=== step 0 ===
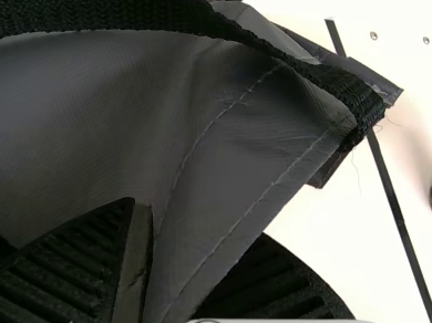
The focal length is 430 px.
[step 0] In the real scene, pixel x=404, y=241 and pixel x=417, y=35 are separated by 14 inches, point to point.
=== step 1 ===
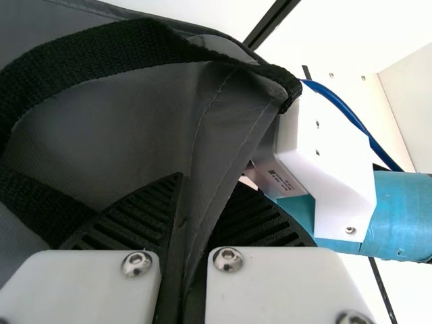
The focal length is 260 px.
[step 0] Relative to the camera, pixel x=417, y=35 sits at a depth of 29 inches.
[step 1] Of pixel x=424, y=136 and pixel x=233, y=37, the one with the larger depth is pixel x=424, y=136.
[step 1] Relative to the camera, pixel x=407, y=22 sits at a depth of 21 inches.
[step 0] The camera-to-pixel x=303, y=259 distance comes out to 18 inches.
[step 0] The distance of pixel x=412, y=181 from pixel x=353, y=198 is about 5 inches.
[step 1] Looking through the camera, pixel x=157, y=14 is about 14 inches away.
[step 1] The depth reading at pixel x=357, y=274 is 19 inches.
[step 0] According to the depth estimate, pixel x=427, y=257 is 22 inches from the camera.
